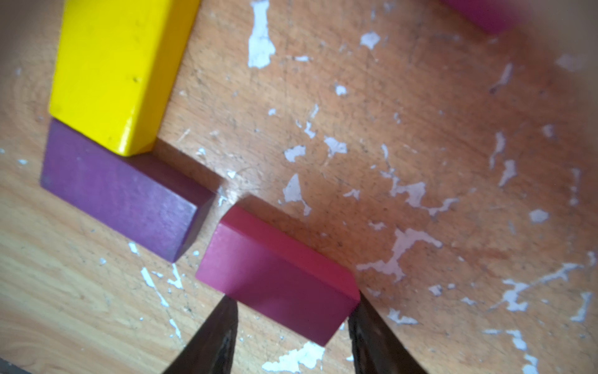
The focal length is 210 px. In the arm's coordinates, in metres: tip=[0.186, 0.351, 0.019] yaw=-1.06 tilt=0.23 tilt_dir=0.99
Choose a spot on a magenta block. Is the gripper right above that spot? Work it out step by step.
Magenta block: at (277, 275)
Spot straight below the gripper: (294, 303)
Error right in the image ≈ -0.006 m
Error up in the image ≈ 0.020 m
Image right, in the arm's axes = (cos(yaw), sin(yaw)) = (cos(-1.06), sin(-1.06)) = (0.489, -0.872)
Image up, in the arm's axes = (-sin(yaw), cos(yaw)) = (0.872, 0.489)
Move = error right × image right + error up × image up = -0.006 × (0.489, -0.872) + 0.020 × (0.872, 0.489) = (0.015, 0.015) m
New position = tip + move = (0.186, 0.351) + (0.015, 0.015) = (0.201, 0.366) m
Distance to move = √(0.015² + 0.015²) = 0.021 m
Lined up (within 0.02 m)? 0.021 ≥ 0.02, so no
